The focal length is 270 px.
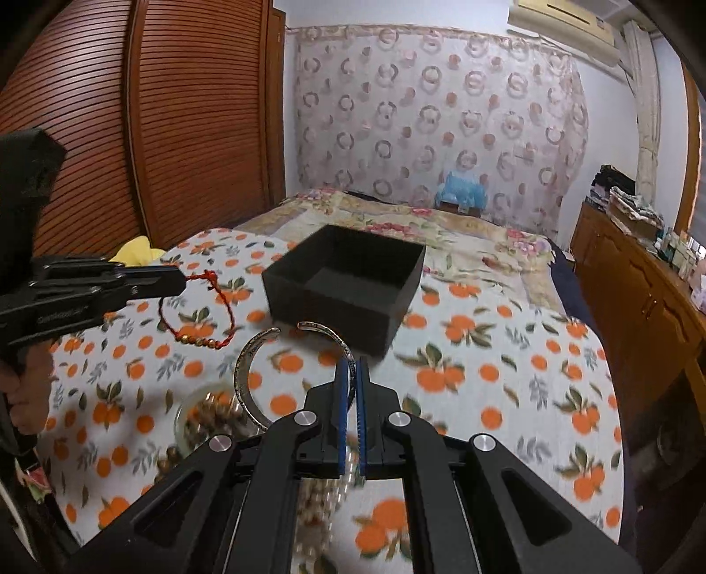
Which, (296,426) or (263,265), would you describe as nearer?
(296,426)

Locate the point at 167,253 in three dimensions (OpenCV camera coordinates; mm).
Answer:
(-327, -79, 399)

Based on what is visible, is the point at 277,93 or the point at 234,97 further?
the point at 277,93

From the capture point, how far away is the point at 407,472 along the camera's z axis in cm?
6.2

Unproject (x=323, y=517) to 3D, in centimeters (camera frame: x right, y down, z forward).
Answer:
(-1.8, 13.8, 12.9)

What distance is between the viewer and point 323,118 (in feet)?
6.074

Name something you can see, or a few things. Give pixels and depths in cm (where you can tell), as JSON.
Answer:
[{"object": "wooden sideboard", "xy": [640, 283]}, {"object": "silver cuff bangle", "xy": [252, 371]}, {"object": "louvred wardrobe", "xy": [133, 133]}, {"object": "red bracelet", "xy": [194, 316]}, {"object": "box", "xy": [349, 287], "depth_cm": 31.9}]

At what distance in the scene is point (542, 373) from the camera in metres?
0.218

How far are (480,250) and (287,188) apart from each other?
1.891 m

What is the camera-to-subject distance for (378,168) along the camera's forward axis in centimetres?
196.4

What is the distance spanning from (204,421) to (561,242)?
2386 mm

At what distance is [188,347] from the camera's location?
24.1 cm

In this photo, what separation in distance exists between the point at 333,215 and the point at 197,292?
1056mm

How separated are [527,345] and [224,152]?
4.053ft

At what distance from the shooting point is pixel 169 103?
0.602m

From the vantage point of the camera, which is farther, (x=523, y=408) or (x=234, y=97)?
(x=234, y=97)

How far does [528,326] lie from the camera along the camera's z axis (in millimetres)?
272

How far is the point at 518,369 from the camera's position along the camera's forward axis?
22.5 cm
